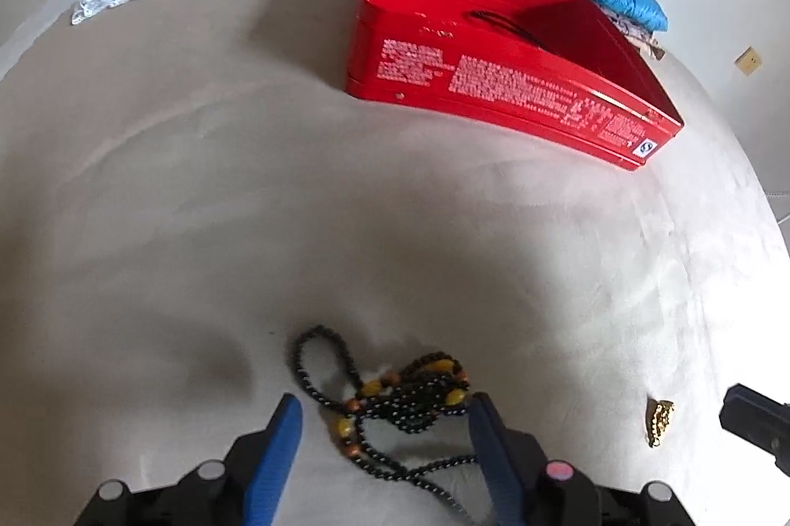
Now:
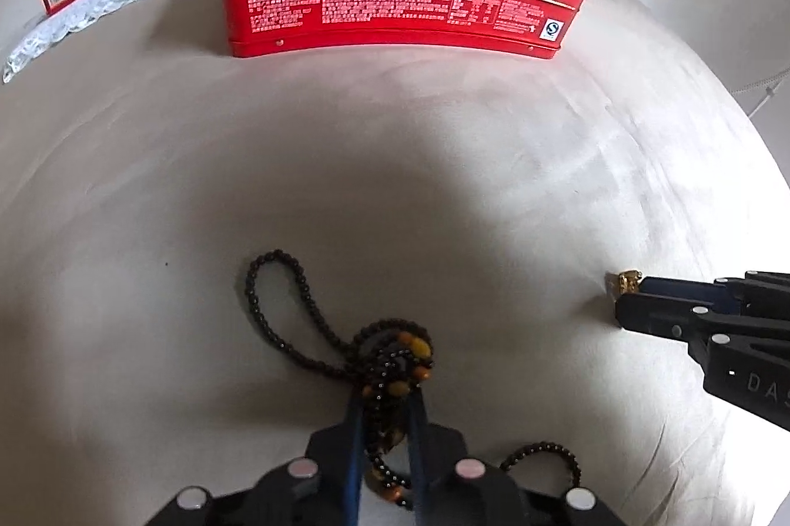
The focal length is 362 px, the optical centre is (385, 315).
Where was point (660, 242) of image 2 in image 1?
[684, 373]
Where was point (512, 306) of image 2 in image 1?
[566, 430]
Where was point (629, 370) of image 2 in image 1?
[634, 485]
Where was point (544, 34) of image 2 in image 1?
[637, 151]
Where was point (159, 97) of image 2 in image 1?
[261, 118]
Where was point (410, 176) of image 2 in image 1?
[512, 297]
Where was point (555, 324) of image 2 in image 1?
[592, 446]
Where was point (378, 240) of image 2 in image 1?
[478, 359]
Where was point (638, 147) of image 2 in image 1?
[686, 279]
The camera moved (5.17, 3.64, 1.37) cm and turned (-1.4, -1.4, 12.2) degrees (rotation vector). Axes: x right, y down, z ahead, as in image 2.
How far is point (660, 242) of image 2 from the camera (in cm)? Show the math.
Match in image 1: (684, 373)
Lens distortion: too large to triangulate
Estimated depth ~ 16.8 cm
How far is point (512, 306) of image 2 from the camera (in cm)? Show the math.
Match in image 1: (566, 430)
Lens distortion: too large to triangulate
Estimated depth ~ 14.2 cm
